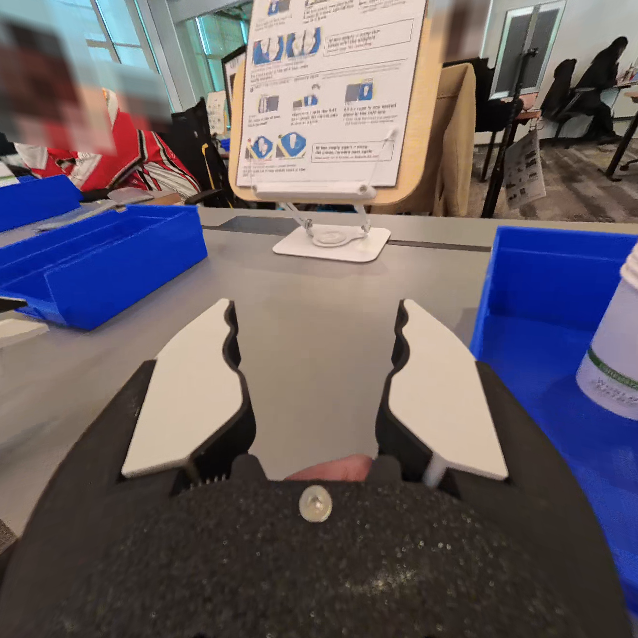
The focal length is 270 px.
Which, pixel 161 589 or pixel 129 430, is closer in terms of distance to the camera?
pixel 161 589

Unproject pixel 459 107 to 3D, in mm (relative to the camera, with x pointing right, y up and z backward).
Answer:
(702, 1058, -1341)

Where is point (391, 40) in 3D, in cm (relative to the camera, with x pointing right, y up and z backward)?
(10.0, 38.5, -37.0)

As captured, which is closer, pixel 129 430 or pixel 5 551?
pixel 129 430

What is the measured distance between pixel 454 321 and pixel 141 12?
7.17 metres

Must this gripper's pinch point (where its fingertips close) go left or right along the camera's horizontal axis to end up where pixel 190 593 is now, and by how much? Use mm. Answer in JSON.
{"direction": "left", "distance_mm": 18}

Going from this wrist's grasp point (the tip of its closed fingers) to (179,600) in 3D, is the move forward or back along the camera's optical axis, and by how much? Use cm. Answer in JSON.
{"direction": "back", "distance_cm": 10.5}

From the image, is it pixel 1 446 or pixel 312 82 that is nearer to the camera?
pixel 1 446

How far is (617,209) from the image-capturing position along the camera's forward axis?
2346mm

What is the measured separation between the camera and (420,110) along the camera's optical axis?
368 millimetres

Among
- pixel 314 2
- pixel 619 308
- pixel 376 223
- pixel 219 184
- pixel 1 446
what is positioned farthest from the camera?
pixel 219 184

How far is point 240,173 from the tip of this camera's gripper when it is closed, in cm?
44.2

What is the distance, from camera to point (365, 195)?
39.5 cm

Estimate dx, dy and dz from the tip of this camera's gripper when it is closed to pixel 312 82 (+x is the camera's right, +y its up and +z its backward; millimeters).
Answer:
(-9, 356, -271)

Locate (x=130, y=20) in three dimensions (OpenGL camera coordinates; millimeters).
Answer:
(-3070, 4857, -4350)

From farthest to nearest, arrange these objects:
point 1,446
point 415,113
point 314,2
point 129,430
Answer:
point 314,2 > point 415,113 > point 1,446 > point 129,430

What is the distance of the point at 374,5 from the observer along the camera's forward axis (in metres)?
0.38

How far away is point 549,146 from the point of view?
4654 mm

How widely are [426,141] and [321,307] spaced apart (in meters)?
0.27

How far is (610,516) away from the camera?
17.5cm

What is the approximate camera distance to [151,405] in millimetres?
72

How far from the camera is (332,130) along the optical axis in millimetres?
411

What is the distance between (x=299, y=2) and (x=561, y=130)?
648.0 cm

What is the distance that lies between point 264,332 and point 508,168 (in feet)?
7.98

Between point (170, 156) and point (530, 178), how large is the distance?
87.12 inches

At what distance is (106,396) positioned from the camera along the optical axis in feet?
0.98

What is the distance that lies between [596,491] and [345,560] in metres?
0.25
